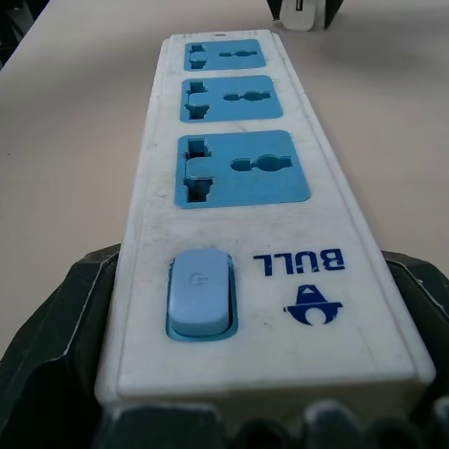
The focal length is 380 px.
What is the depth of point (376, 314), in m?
0.066
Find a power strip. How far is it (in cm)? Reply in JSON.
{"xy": [249, 237], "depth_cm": 8.0}
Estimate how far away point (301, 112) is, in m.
0.123
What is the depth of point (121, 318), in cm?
6.7
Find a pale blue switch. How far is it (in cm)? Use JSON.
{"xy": [197, 307], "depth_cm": 6.5}
